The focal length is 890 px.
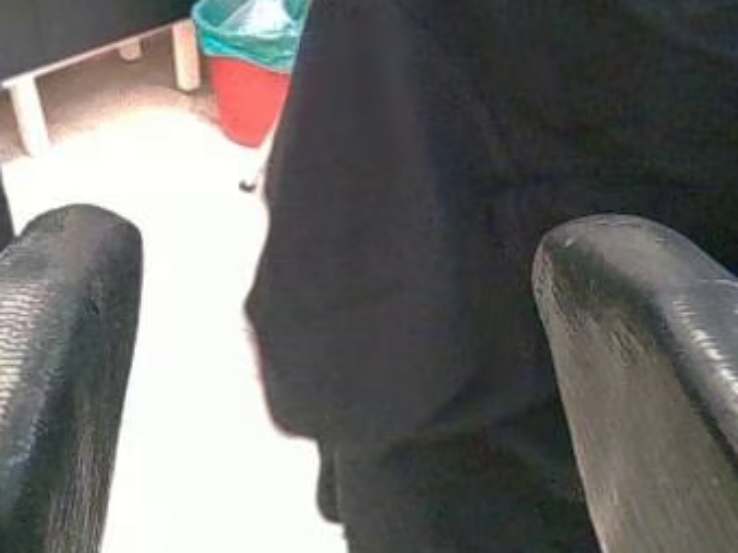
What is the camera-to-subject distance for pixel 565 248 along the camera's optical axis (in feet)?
0.323

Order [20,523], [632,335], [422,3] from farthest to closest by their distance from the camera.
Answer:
[422,3] > [632,335] > [20,523]

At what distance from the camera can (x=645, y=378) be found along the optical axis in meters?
0.078

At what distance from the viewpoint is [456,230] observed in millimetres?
315

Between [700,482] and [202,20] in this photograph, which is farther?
[202,20]

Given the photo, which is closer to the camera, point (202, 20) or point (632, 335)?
point (632, 335)

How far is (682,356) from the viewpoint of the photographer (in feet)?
0.240

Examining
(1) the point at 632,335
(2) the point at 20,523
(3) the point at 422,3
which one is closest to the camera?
(2) the point at 20,523

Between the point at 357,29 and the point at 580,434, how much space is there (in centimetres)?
20.9

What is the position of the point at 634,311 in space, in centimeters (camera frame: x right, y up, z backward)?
(2.3, -0.3, -8.1)

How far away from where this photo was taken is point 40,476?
60mm

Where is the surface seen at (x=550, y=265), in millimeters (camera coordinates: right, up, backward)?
(20, 1, -102)

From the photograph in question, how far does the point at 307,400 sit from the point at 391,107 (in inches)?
6.12

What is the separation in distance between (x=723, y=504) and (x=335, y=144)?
0.830 feet

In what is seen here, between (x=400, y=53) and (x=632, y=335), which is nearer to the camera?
(x=632, y=335)

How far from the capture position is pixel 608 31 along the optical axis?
0.264 metres

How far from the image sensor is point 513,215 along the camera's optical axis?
1.025 ft

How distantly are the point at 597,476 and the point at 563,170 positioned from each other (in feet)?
0.710

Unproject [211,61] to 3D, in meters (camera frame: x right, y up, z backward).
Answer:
(-0.274, 0.372, -1.473)

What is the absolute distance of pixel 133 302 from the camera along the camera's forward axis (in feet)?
0.306

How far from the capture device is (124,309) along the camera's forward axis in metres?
0.088

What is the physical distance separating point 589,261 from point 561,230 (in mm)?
11

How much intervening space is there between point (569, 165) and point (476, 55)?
5.0 cm
